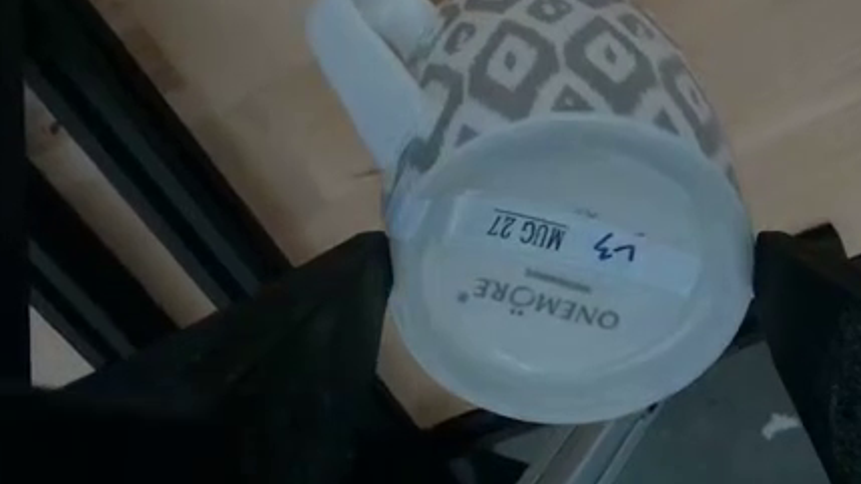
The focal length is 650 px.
Shift the hand to face the grey diamond-patterned mug at [562, 165]: how much over and up or down in cm?
Left by 0.3 cm, up by 1.9 cm
What depth does the camera see the grey diamond-patterned mug at [562, 165] at?
[1] 6.4 cm
[2] 10.1 cm
[3] 4.0 cm
[4] 2.6 cm
2
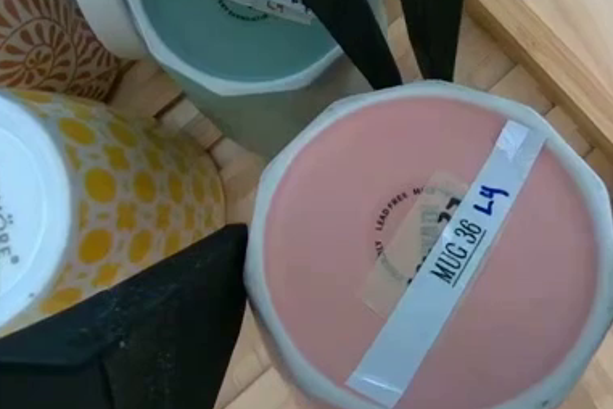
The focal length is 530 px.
What depth does the camera see the yellow-dotted mug at [18, 223] at?
[1] 41.9 cm
[2] 13.2 cm
[3] 74.6 cm
[4] 23.5 cm
2
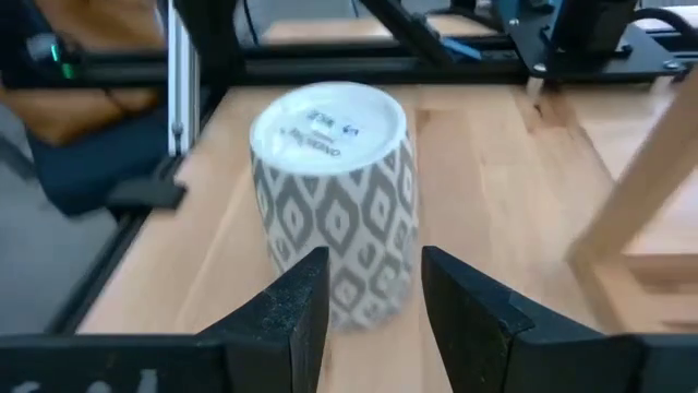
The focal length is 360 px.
What depth does the camera see the grey-and-white patterned mug at [332, 236] at?
[1] 29.4 cm
[2] 62.1 cm
[3] 13.9 cm
3
